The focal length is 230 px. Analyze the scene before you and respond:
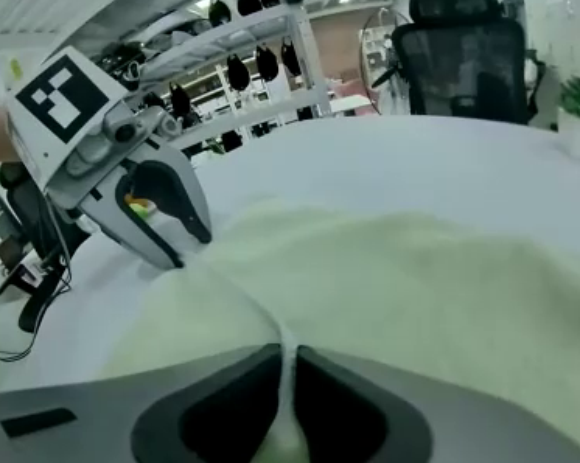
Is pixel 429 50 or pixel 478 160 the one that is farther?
pixel 429 50

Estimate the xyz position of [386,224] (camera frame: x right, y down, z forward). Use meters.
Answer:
(0.068, -0.005, 0.159)

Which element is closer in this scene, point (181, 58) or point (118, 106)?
point (118, 106)

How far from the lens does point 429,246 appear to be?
0.453ft

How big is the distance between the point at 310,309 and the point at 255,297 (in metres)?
0.036

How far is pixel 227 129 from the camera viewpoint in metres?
1.112

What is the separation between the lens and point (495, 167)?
0.187m

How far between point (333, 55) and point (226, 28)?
5.062 meters

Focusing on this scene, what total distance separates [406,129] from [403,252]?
11.03 inches

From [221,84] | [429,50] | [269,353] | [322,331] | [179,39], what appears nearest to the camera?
[269,353]

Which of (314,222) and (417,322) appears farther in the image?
(314,222)

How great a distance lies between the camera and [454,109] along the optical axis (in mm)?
730

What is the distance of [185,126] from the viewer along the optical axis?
1.406 meters

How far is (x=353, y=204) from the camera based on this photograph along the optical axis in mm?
204

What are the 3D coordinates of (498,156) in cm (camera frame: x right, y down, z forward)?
(22.6, -8.2, 19.9)

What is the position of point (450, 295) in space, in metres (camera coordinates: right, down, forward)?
(0.091, 0.037, 0.116)

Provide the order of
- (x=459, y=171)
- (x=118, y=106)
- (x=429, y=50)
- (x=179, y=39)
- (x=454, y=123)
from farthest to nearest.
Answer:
(x=179, y=39) → (x=429, y=50) → (x=454, y=123) → (x=459, y=171) → (x=118, y=106)

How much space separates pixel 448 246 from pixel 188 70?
176.4 cm

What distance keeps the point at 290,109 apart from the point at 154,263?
1069 millimetres

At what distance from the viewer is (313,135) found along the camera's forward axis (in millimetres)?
432

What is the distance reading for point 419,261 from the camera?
134 millimetres

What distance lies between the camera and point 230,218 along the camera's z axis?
0.246m
